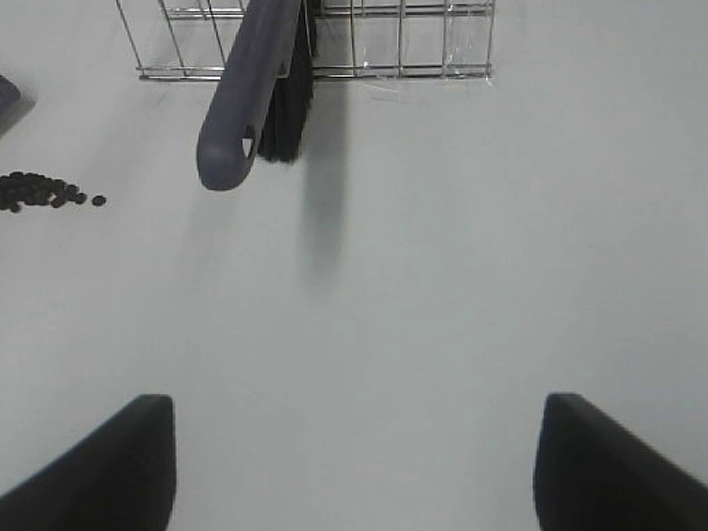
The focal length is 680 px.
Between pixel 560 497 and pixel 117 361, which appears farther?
pixel 117 361

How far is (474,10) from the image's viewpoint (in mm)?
610

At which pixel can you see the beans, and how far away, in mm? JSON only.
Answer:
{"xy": [28, 192], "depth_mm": 522}

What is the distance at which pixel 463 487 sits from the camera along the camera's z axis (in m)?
0.393

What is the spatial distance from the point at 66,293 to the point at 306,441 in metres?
0.201

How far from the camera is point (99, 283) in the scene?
18.88 inches

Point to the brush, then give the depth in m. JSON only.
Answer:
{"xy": [252, 85], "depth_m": 0.382}

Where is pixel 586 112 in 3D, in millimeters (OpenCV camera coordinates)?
(182, -119, 537)

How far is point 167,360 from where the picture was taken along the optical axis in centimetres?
44.6

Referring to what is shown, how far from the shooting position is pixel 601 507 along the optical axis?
0.096 meters

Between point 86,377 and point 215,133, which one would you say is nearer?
point 215,133

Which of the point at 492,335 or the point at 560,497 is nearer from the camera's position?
the point at 560,497

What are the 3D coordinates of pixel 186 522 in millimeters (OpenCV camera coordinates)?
(-95, 146, 393)

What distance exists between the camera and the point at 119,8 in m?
0.576

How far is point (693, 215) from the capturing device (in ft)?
1.577

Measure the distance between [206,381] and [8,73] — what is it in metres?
0.354

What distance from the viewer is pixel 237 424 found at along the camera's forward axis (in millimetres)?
420

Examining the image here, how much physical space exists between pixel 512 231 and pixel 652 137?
13.9 centimetres

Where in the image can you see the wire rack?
(410, 30)

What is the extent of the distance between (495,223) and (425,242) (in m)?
0.052
